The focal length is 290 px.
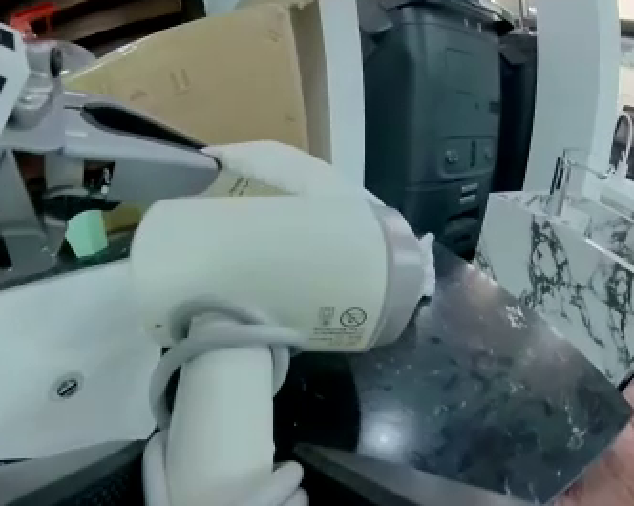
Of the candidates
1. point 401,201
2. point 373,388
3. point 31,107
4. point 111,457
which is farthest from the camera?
point 401,201

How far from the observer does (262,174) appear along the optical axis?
0.625ft

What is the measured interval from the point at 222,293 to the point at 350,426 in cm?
9.4

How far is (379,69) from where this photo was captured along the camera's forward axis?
83.7cm

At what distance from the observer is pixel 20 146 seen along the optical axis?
8.2cm

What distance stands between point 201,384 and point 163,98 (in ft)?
1.321

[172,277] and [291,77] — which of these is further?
[291,77]

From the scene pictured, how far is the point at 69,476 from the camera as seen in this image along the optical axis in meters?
0.044

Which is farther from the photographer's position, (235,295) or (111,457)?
(235,295)

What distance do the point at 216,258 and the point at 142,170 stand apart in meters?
0.076

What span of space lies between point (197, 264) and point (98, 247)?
1.107 ft

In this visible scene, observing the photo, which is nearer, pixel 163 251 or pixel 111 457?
pixel 111 457

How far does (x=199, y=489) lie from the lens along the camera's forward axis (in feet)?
0.209

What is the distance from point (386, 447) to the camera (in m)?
0.124

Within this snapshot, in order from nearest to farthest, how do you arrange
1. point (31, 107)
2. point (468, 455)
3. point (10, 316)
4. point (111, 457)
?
point (111, 457) → point (31, 107) → point (468, 455) → point (10, 316)

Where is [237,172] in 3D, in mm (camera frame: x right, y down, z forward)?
(-50, -54, 185)

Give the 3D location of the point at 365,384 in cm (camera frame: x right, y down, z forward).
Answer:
(3.0, 7.3, 15.7)

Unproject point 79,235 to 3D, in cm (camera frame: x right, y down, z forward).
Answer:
(-31.4, -3.6, 30.4)

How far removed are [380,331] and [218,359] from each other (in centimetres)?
7.2

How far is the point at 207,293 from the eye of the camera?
10.3 centimetres

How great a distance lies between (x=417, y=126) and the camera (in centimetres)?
84.7

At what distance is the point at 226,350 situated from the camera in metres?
0.095

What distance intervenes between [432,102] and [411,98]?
0.062m
